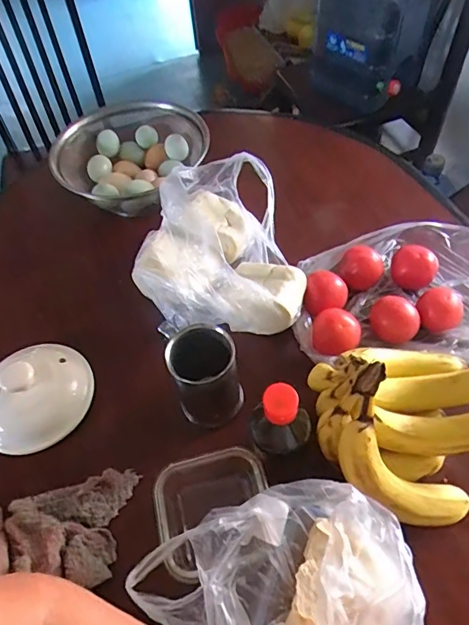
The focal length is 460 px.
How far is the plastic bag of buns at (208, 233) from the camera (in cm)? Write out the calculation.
Edge pixels: (236, 153), (236, 332)
Actual size ≈ 23.4 cm
Apparent size = 332 - 153 = 179 px
Distance = focal length × actual size / apparent size = 460 × 23.4 / 179 = 60.1 cm
